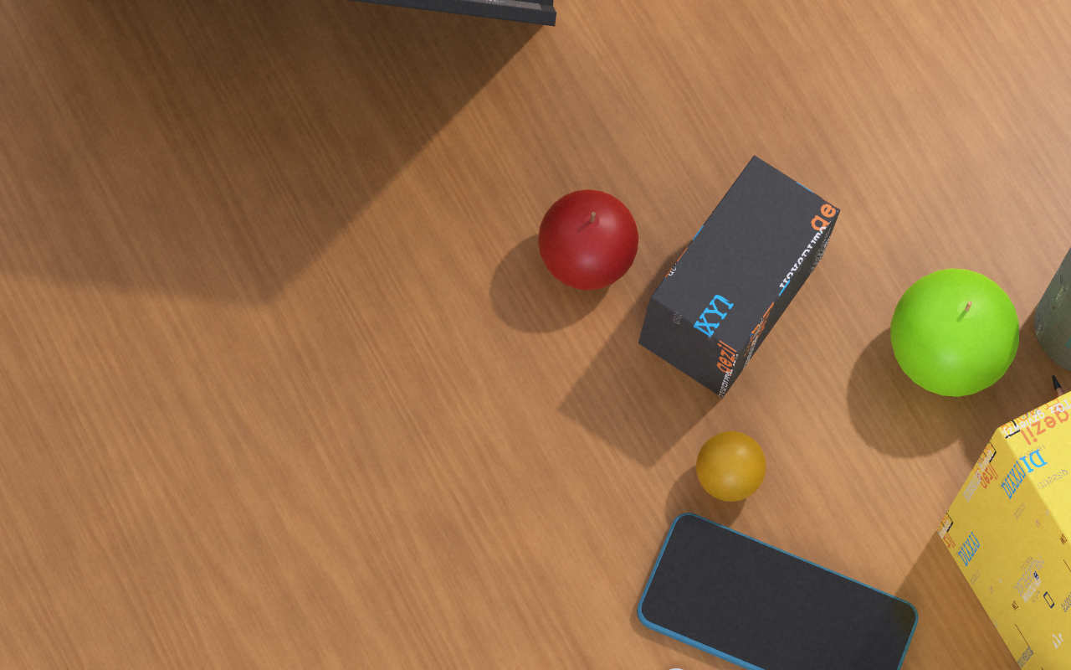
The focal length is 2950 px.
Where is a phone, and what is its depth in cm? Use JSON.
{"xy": [769, 605], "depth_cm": 178.3}
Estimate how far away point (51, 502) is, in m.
1.786
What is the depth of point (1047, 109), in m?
1.935
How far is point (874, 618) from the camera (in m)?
1.784
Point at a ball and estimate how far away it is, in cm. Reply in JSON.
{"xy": [730, 466], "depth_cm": 178.0}
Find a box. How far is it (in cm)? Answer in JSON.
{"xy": [738, 275], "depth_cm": 179.2}
